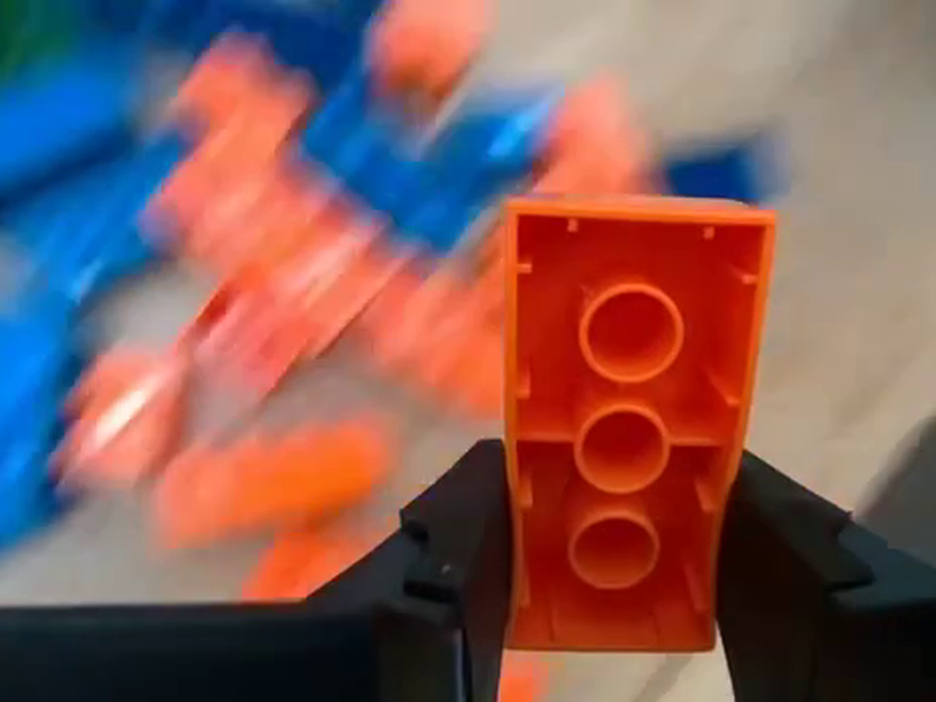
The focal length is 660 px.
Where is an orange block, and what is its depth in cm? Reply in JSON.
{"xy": [638, 420], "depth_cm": 9.3}
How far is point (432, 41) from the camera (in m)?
0.237
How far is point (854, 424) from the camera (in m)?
0.337
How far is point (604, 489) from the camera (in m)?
0.090
